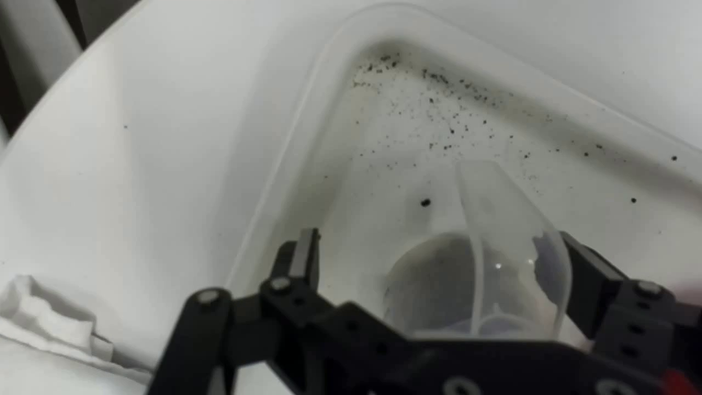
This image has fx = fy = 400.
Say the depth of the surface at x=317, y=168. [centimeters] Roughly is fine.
20 cm
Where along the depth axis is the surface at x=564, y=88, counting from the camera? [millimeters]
154 mm
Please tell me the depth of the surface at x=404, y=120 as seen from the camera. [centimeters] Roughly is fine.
19 cm
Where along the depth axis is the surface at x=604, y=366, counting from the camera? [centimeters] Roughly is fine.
8 cm
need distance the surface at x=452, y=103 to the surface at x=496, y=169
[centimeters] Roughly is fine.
4 cm
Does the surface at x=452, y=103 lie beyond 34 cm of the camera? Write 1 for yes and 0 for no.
0
